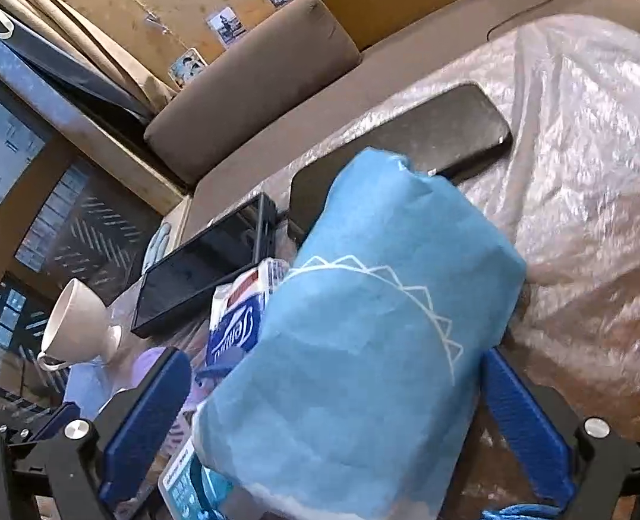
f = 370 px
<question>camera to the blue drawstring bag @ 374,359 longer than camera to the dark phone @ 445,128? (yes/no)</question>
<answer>No</answer>
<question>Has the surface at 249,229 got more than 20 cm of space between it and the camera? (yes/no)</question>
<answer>Yes</answer>
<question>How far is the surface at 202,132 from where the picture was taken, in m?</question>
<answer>1.377 m</answer>
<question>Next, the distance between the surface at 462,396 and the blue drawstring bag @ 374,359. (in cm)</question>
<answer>3.2 cm</answer>
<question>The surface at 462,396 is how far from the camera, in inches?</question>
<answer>3.9 in</answer>
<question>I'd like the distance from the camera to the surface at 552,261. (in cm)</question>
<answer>11.9 cm</answer>
